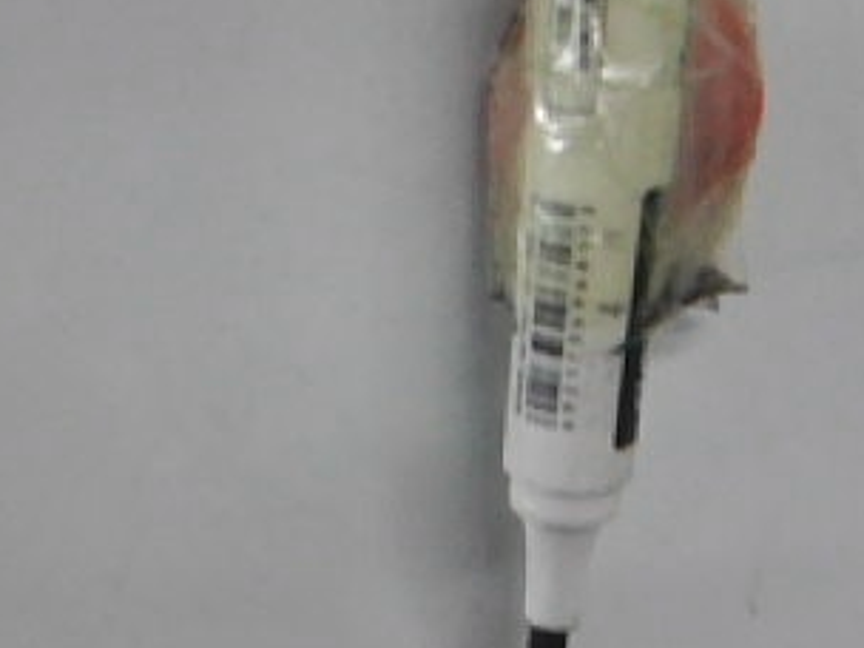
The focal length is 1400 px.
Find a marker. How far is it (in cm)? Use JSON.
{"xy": [618, 177], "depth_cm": 13.7}
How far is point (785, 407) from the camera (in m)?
0.172
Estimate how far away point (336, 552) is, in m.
0.177
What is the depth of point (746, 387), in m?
0.171
